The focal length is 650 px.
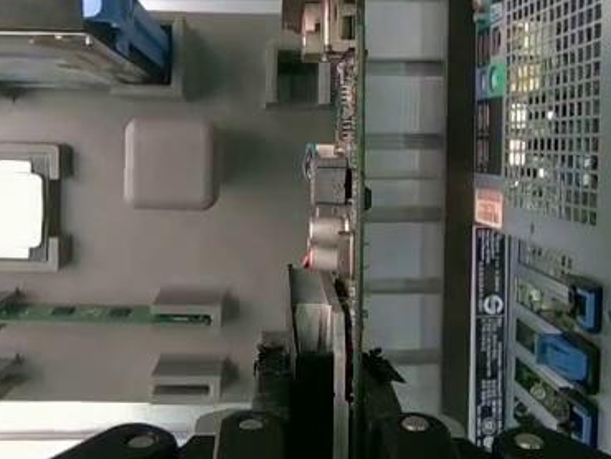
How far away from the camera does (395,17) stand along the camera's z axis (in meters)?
0.34

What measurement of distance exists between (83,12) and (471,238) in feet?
0.76

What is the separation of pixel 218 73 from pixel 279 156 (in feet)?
0.18

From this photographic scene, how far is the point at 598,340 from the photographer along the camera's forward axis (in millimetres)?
216

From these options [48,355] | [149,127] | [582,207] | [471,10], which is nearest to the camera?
[149,127]

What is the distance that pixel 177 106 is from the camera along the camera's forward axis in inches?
13.21

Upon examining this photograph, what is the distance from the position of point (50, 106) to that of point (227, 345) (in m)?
0.16

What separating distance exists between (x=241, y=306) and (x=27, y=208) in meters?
0.12

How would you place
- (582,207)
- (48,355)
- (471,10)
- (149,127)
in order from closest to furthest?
(149,127), (582,207), (471,10), (48,355)

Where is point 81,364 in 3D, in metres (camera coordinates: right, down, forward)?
(-0.120, 0.072, 0.351)

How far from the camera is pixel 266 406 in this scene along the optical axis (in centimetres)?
12.1

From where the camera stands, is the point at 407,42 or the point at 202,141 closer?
the point at 202,141

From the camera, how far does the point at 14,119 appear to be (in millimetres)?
332

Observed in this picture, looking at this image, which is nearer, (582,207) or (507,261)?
(582,207)

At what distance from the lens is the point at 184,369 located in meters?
0.34

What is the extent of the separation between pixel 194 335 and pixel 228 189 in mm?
81

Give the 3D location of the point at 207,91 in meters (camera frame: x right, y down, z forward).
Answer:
(-0.052, -0.073, 0.337)

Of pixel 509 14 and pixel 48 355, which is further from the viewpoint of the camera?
pixel 48 355

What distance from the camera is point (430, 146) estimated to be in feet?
1.16

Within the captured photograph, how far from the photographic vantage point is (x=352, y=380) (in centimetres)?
13.4

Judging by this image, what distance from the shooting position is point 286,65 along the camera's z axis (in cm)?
32.9

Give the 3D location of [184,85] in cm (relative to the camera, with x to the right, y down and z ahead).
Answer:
(-5.8, -6.9, 30.5)

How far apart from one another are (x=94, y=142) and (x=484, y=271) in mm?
215
